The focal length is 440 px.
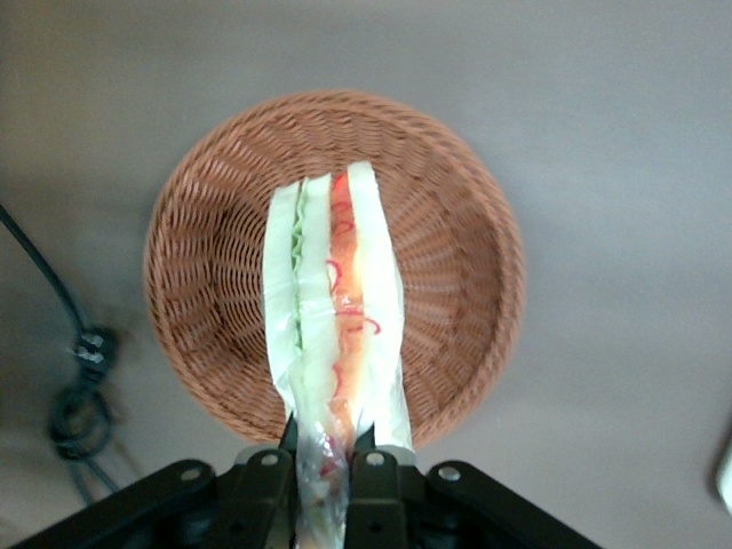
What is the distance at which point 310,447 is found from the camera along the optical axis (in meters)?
0.124

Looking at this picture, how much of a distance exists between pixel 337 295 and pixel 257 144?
0.792 feet

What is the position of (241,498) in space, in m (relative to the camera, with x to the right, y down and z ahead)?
(-0.027, 0.047, 0.095)

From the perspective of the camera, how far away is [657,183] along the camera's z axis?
0.363 metres

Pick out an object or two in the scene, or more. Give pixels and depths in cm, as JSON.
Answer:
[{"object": "basket", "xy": [205, 263], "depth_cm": 37.7}, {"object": "wrapped sandwich", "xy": [336, 297], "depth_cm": 13.8}]

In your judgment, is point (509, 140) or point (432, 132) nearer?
point (432, 132)

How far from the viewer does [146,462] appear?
450mm

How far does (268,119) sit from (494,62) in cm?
18.5

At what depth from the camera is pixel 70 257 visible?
0.410 metres

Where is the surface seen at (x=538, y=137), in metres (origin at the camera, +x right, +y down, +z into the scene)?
(0.138, -0.117, 0.362)

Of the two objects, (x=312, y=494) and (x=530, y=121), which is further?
(x=530, y=121)

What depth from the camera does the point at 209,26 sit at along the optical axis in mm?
360

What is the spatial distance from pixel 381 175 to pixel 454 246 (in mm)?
84

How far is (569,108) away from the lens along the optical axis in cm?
35.5

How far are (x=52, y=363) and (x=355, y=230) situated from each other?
0.430m

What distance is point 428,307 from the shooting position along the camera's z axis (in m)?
0.380

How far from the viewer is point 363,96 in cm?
31.6

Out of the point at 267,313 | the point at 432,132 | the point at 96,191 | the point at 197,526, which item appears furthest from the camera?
the point at 96,191
